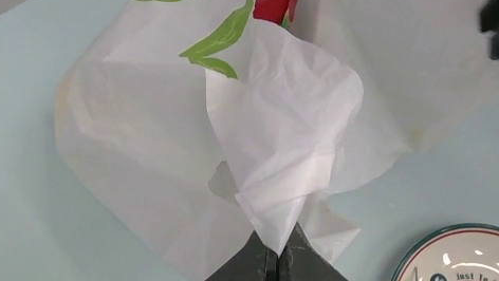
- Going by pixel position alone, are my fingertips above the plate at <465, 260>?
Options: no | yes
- yes
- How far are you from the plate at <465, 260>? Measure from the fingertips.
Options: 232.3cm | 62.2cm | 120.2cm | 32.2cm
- 32.2cm
